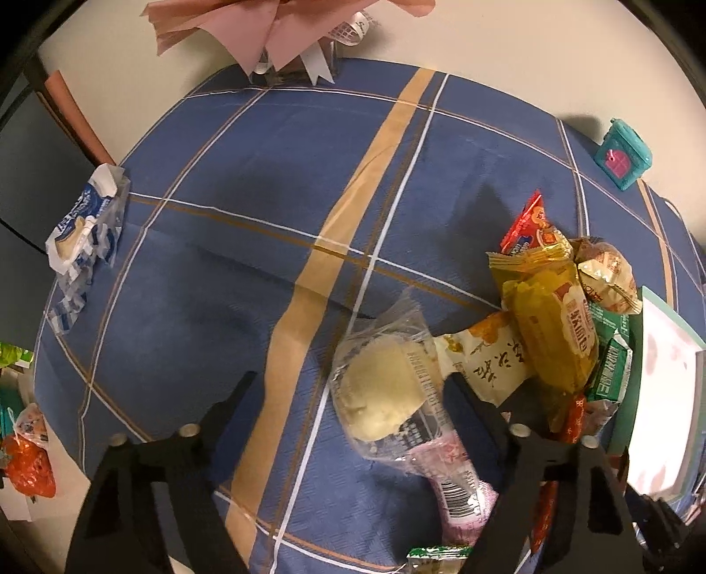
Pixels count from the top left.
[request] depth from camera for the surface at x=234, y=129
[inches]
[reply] Approximately 10.1 in.
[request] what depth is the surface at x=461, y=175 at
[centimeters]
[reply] Approximately 21.6 cm.
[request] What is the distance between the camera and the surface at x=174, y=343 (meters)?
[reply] Approximately 0.178 m.
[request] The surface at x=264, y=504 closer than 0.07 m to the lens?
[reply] No.
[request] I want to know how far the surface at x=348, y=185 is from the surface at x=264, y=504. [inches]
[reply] Approximately 10.0 in.
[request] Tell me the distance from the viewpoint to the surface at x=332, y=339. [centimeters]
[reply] Approximately 17.4 cm.
